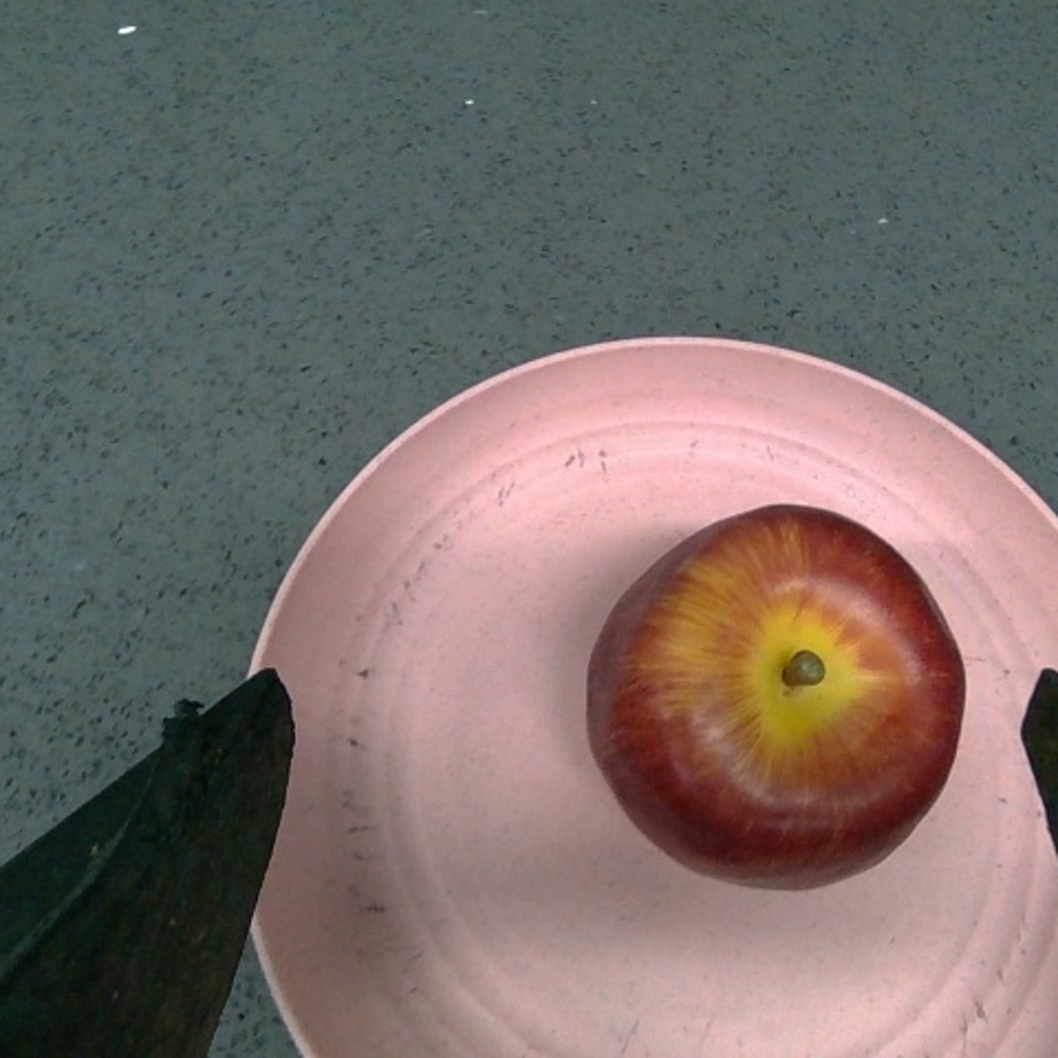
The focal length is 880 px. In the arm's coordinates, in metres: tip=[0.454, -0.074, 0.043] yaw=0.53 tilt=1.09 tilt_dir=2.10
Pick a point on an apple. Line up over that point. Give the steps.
Apple: at (776, 673)
Where the gripper would land: (590, 911)
Error right in the image ~ 0.032 m
Error up in the image ~ 0.031 m
Image right, in the arm's axes = (cos(yaw), sin(yaw)) = (cos(0.53), sin(0.53)) = (0.863, 0.506)
Image up, in the arm's axes = (-sin(yaw), cos(yaw)) = (-0.506, 0.863)
Move = error right * image right + error up * image up = 0.032 * (0.863, 0.506) + 0.031 * (-0.506, 0.863) = (0.012, 0.043) m
Target = tip + move = (0.454, -0.074) + (0.012, 0.043) = (0.466, -0.031) m
Length of the move = sqrt(0.012**2 + 0.043**2) = 0.045 m
Already lined up (within 0.02 m)? 0.045 >= 0.02, so no
